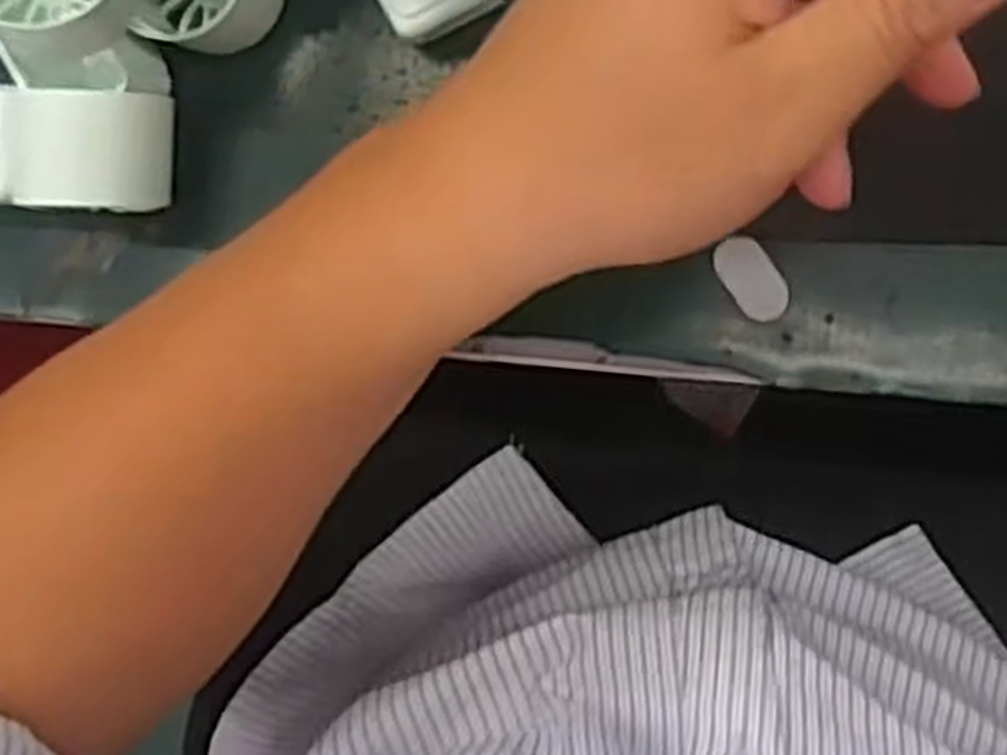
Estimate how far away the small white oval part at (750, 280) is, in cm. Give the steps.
Edge pixels: (724, 240), (779, 320)
Real size ≈ 2.7 cm
Size in pixels = √((779 - 724)² + (320 - 240)²) = 97 px
Focal length ≈ 1180 px
Depth = focal length · real size / size in pixels = 1180 · 2.7 / 97 = 32.8 cm
